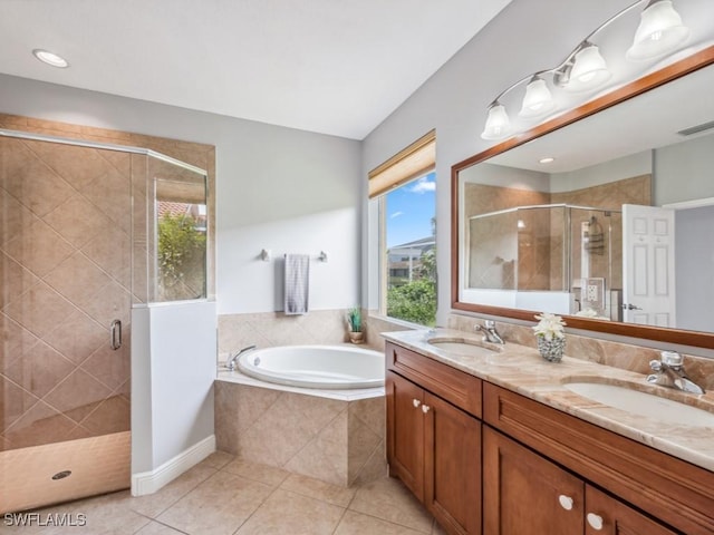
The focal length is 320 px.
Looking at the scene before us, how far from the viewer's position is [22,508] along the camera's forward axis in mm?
1737

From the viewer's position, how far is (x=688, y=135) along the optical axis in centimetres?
105

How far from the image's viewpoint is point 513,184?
1740 mm

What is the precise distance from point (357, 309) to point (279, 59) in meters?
2.31

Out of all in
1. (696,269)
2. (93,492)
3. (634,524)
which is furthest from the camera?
(93,492)

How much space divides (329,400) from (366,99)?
93.0 inches

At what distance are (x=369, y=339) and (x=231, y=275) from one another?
149 cm

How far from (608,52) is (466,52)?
96cm

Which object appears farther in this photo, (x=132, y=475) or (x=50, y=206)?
(x=50, y=206)

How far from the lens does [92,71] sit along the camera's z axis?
2.33 meters

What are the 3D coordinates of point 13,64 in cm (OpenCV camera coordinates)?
(-239, -142, 225)

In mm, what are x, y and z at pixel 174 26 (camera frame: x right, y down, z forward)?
(-1073, -1421, 1901)

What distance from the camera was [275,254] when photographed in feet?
10.6

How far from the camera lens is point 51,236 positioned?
7.91ft

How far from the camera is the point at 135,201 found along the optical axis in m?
2.44

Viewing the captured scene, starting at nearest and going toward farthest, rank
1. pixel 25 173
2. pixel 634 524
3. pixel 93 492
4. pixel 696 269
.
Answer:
pixel 634 524, pixel 696 269, pixel 93 492, pixel 25 173

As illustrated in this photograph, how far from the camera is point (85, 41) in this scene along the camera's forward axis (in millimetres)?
2029

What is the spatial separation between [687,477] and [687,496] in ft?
0.13

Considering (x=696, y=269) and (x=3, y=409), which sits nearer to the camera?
(x=696, y=269)

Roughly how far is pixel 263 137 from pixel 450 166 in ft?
6.32

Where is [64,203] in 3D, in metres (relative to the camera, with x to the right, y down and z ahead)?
(-2.23, -0.49, 2.46)

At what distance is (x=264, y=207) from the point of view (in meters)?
3.18
